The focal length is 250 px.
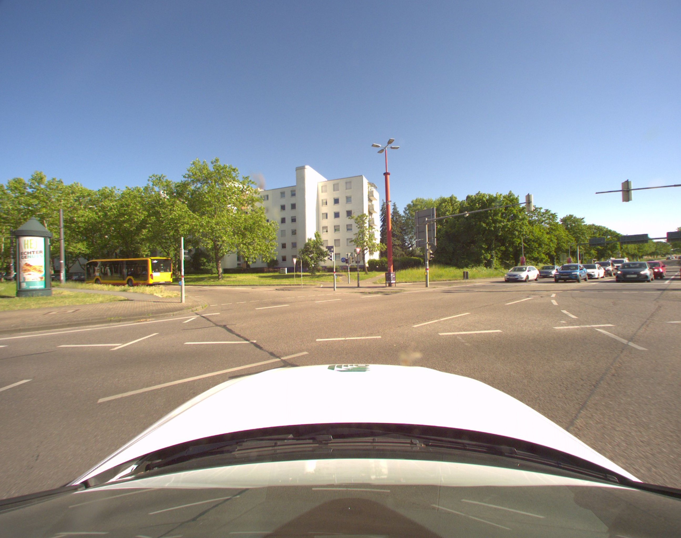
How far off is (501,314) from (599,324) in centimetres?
223

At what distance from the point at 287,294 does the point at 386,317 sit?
11.0 m

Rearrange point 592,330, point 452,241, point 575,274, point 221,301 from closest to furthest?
point 592,330 < point 221,301 < point 575,274 < point 452,241

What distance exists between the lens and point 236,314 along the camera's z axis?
10.1 metres

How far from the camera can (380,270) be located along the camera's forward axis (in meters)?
43.6

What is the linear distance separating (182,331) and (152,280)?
2538cm

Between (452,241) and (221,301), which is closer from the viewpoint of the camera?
(221,301)

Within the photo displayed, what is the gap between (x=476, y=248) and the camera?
38.7 meters

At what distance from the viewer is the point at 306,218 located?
4899 centimetres

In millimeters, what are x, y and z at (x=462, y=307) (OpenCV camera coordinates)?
(4509, 1507, 9825)

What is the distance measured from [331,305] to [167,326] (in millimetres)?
5993

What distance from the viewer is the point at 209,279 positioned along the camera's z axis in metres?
42.5

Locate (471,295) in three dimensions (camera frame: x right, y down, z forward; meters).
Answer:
(6.79, 1.50, 13.75)

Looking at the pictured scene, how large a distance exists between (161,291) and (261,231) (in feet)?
55.4

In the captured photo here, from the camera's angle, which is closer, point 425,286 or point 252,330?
point 252,330

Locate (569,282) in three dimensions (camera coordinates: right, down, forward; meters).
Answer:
(18.10, 1.18, 20.54)

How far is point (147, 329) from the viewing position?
7657mm

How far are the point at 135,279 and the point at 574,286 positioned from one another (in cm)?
3970

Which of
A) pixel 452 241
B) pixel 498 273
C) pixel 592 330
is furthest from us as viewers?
pixel 452 241

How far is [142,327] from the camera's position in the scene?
8.05 metres

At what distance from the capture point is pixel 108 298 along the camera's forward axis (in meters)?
16.2

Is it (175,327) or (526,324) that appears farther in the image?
(175,327)

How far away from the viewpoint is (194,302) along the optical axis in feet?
45.3
